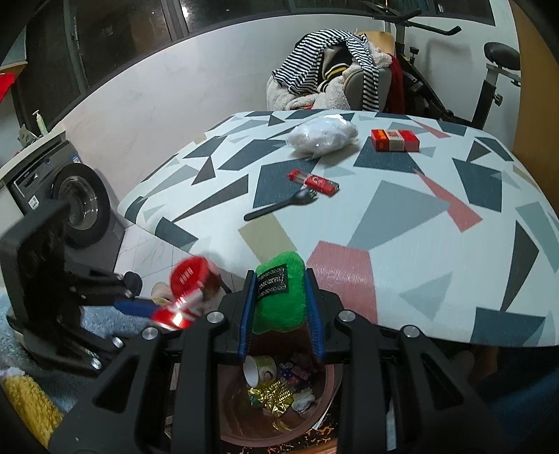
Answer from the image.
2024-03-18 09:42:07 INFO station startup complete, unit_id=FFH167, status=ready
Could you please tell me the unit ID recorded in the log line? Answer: FFH167
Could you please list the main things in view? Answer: There is a patterned table with a dark utensil, a clear plastic bag and red items on it, a green item by the gripper, a round container of odds and ends, a washing machine, a chair piled with fabric and an exercise bike.
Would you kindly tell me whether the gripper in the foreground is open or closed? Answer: Mostly closed, on a green item
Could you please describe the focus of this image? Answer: The table and the central gripper look fairly sharp, while the dark gripper at the left and the red item near it are blurred.
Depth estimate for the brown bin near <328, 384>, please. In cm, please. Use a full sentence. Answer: The range from the camera to the brown bin near <328, 384> is 23.1cm.
